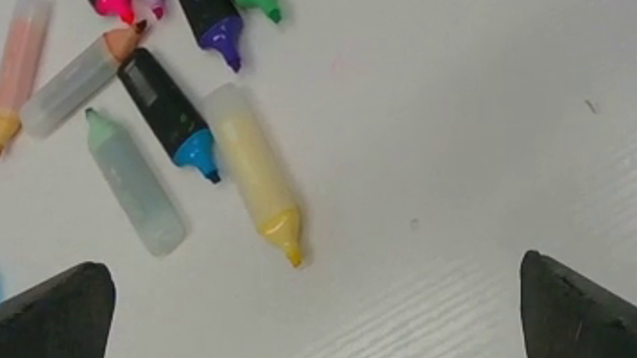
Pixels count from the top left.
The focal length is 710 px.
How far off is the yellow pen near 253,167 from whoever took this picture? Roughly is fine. I'd estimate 36cm.
